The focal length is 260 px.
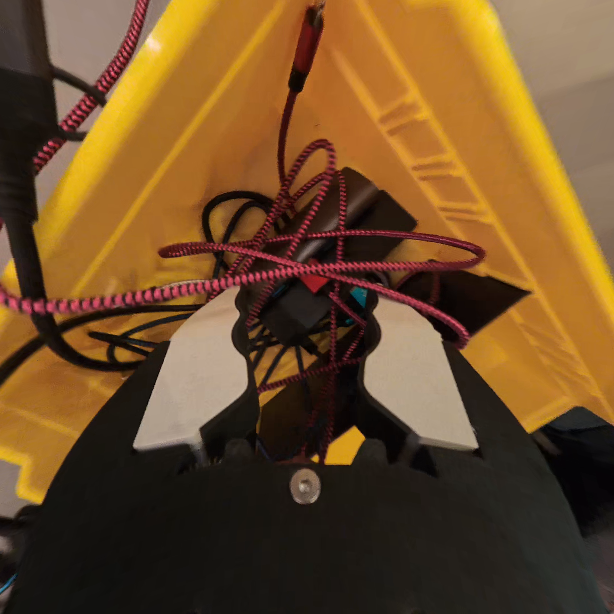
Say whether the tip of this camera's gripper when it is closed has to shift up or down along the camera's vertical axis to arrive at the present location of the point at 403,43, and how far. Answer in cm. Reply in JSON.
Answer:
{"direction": "up", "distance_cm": 6.0}

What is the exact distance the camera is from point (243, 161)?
142 millimetres

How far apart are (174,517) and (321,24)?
0.422ft

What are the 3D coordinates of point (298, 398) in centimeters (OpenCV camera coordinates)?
(-0.6, 6.5, 18.4)

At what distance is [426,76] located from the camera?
0.236 feet

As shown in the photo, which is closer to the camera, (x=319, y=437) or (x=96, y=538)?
(x=96, y=538)

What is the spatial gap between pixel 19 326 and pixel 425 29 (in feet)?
0.457

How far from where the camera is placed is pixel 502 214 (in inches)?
3.67

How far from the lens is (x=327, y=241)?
13.7 centimetres

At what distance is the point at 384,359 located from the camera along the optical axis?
82 millimetres

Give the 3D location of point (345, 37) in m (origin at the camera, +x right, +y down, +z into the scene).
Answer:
(0.012, -0.086, 0.082)

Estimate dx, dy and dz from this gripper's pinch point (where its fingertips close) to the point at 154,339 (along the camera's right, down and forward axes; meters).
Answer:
(-0.107, 0.033, 0.038)

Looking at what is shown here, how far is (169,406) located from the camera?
0.067 m

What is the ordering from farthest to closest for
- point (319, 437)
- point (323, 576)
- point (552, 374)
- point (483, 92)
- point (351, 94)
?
point (552, 374), point (319, 437), point (351, 94), point (483, 92), point (323, 576)

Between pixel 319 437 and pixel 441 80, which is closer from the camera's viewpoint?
pixel 441 80

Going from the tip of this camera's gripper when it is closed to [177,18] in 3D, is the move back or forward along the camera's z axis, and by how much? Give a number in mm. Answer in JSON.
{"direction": "back", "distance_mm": 92}

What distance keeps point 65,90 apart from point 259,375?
198mm

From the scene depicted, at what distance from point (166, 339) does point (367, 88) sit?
184mm

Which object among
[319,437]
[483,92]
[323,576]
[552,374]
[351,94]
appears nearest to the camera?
[323,576]

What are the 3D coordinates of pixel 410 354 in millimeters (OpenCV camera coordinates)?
(33, 15, 83)

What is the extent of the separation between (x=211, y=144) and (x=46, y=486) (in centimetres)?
15.7

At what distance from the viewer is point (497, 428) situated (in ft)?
0.205

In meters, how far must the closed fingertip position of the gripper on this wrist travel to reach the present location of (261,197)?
0.060

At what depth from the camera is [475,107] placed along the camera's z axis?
0.068 m

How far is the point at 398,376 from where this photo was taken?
0.076 meters

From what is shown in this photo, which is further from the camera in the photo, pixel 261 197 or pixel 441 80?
pixel 261 197

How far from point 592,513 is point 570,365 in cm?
34.8
